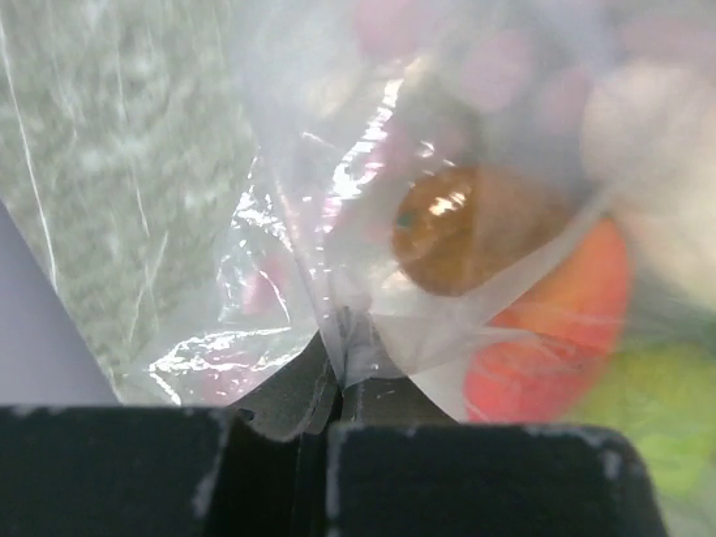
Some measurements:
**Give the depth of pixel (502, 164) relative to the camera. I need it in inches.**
10.0 in

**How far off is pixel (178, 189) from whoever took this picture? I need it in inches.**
12.2 in

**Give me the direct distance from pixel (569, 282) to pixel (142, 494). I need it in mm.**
253 mm

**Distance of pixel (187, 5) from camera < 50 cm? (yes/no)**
yes

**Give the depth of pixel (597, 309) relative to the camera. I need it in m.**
0.256 m

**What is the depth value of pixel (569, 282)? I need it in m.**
0.254 m

